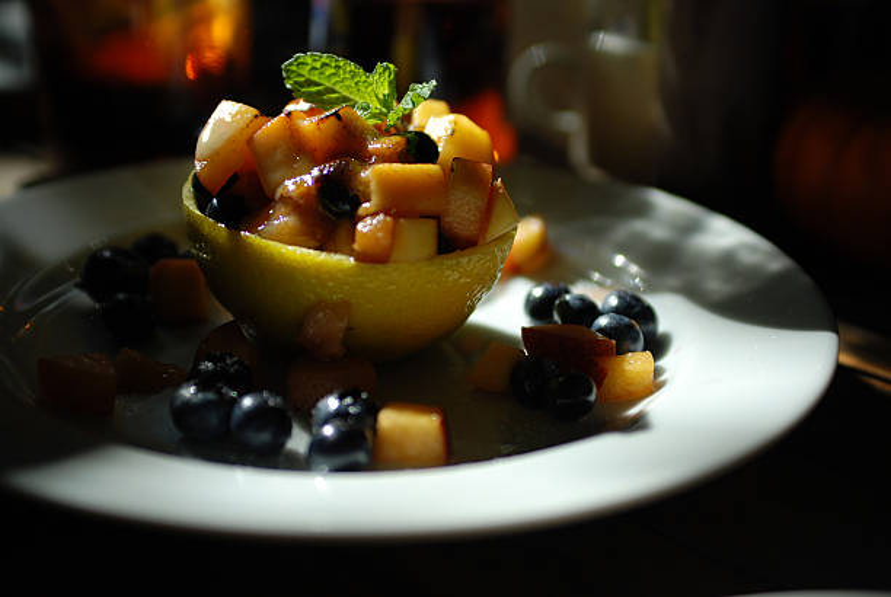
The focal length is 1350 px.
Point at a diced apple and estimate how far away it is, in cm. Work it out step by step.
Position in the image: (224, 143)
Opposite edges: (204, 187), (243, 104)
Size in the image = √((243 - 204)² + (187 - 104)²) = 92 px
Physical size ≈ 2.5 cm
Depth = focal length · physical size / size in the image = 1350 · 2.5 / 92 = 36.7 cm
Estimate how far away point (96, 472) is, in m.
0.285
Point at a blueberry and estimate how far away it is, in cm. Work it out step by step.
Position in the image: (114, 273)
Opposite edges: (80, 274), (147, 271)
Size in the image = √((147 - 80)² + (274 - 271)²) = 67 px
Physical size ≈ 2.0 cm
Depth = focal length · physical size / size in the image = 1350 · 2.0 / 67 = 40.3 cm
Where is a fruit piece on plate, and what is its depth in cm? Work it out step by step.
Position in the image: (569, 347)
Opposite edges: (520, 332), (612, 356)
Size in the image = √((612 - 520)² + (356 - 332)²) = 95 px
Physical size ≈ 2.5 cm
Depth = focal length · physical size / size in the image = 1350 · 2.5 / 95 = 35.5 cm
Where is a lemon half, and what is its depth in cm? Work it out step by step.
Position in the image: (337, 277)
Opposite edges: (203, 268), (476, 303)
Size in the image = √((476 - 203)² + (303 - 268)²) = 275 px
Physical size ≈ 7.3 cm
Depth = focal length · physical size / size in the image = 1350 · 7.3 / 275 = 35.8 cm
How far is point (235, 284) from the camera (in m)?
0.363
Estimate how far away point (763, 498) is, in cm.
32.3
